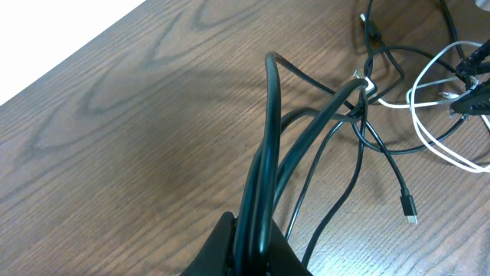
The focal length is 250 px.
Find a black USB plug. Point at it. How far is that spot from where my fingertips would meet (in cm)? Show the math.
Where the fingertips would meet: pixel (244, 226), depth ≈ 9.5 cm
Black USB plug: pixel (407, 199), depth ≈ 26.7 cm
Ahead = object depth − fingertip depth = 26.7 − 9.5 = 17.2 cm
Right of the fingertips ≈ 17.5 cm
Down from the fingertips ≈ 3.3 cm
Total distance = √(ahead² + right² + down²) = √(17.2² + 17.5² + 3.3²) = 24.8 cm
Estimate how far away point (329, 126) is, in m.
0.30
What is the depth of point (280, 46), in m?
0.35
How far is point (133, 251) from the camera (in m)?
0.28
